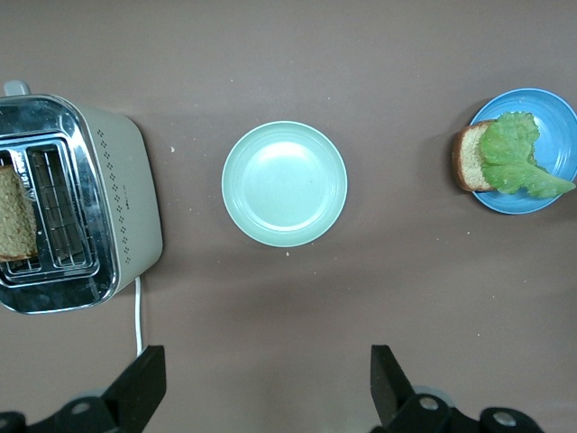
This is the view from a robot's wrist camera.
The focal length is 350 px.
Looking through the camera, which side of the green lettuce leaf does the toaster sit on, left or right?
left
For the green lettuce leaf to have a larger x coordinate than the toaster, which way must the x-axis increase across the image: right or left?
right
